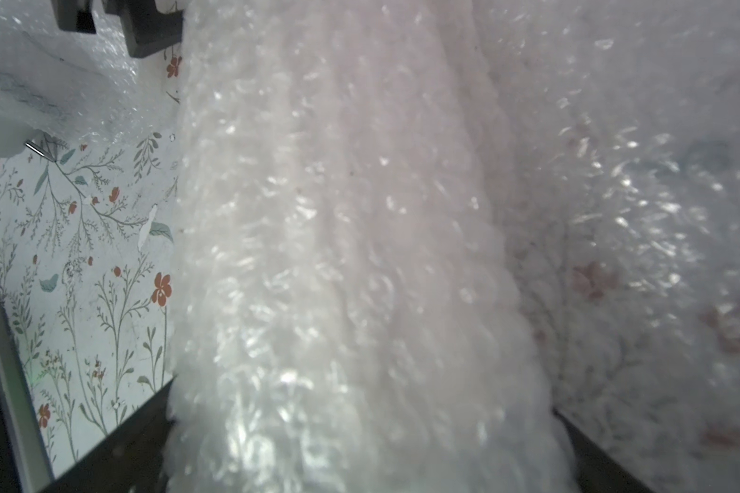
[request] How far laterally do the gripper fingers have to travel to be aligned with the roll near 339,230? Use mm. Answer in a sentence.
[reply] In the left-right direction, the roll near 339,230 is displaced from the claw by 2 mm left.
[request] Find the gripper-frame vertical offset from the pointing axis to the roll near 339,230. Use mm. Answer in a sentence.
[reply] According to the wrist camera, the roll near 339,230 sits relative to the claw's center line at 58 mm up.
